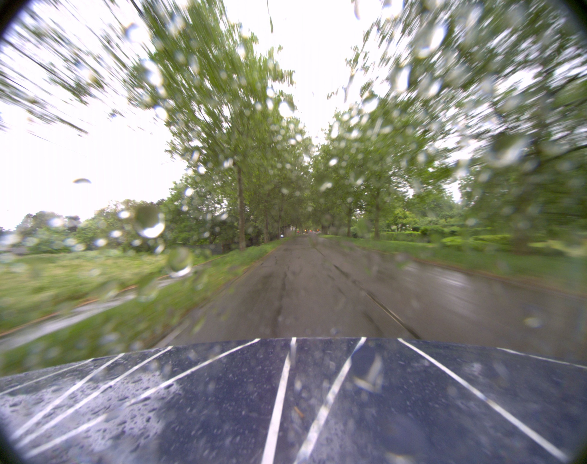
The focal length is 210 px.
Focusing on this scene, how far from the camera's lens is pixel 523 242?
8.56 meters

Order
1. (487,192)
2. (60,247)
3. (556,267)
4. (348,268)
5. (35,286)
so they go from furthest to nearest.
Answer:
(60,247)
(487,192)
(35,286)
(348,268)
(556,267)

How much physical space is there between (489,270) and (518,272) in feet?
3.04

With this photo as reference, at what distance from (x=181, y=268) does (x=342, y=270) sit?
15.3 metres

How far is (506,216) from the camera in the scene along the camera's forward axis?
45.4ft

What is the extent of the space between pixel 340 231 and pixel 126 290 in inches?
2538

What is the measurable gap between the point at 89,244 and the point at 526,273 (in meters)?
81.4

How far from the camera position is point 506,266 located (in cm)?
586

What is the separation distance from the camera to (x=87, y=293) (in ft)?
33.4

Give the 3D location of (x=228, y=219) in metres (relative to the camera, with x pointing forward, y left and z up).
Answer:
(31.90, 10.24, 2.26)

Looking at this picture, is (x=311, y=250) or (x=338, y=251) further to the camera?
(x=311, y=250)

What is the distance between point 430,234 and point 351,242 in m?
16.0

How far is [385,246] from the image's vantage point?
1321 centimetres

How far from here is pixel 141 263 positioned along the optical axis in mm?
19070

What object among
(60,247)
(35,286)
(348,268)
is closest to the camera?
(348,268)

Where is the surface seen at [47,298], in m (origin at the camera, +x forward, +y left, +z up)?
(9.06, 10.85, -2.80)

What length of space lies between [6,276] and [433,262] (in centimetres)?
2768

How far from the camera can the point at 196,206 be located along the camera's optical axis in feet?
95.0

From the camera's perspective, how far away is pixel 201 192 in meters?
29.7

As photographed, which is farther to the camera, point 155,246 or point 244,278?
point 155,246

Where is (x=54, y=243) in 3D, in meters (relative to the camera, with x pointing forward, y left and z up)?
(36.75, 42.78, -1.72)

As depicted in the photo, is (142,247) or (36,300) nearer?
(36,300)

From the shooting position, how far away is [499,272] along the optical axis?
5824mm
